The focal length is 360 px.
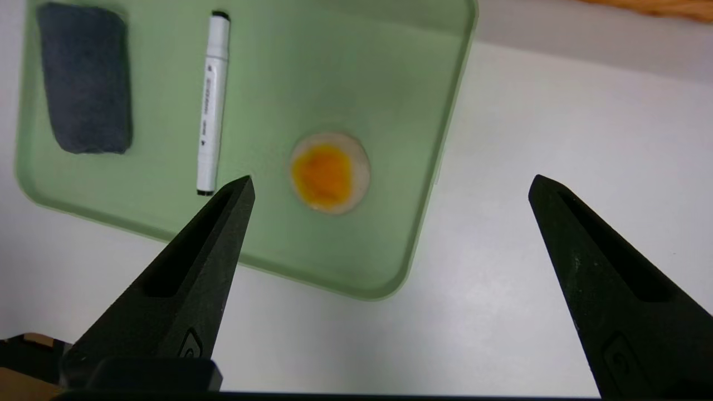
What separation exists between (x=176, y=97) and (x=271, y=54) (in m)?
0.10

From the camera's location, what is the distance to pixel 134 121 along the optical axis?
32.8cm

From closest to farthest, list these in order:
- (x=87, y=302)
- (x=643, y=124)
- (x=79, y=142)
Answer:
(x=643, y=124), (x=79, y=142), (x=87, y=302)

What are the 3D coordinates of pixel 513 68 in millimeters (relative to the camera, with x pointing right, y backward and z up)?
(120, -281, 105)

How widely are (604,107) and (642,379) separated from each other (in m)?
0.27

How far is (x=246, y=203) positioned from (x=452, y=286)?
9.29 inches

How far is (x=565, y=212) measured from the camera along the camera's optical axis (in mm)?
97

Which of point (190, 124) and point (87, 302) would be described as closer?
point (190, 124)

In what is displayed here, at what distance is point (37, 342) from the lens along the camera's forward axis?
372mm

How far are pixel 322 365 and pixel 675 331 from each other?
1.015 ft

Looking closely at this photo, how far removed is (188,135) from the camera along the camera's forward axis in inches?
12.69

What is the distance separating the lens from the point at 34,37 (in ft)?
1.09

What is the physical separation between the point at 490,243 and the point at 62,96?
368 millimetres

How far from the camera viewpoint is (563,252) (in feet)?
0.32

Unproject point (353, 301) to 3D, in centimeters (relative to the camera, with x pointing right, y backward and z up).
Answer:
(-0.5, -32.1, -8.7)

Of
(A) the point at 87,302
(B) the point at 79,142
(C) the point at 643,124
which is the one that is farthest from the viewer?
(A) the point at 87,302

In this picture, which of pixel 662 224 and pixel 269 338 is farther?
pixel 269 338

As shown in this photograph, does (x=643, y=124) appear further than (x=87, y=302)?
No

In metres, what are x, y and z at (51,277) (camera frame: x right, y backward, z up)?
(-0.311, -0.362, -0.076)

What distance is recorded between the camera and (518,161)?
0.29 m

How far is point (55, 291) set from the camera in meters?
0.36

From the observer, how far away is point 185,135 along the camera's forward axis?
0.32 m

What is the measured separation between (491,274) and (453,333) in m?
0.06
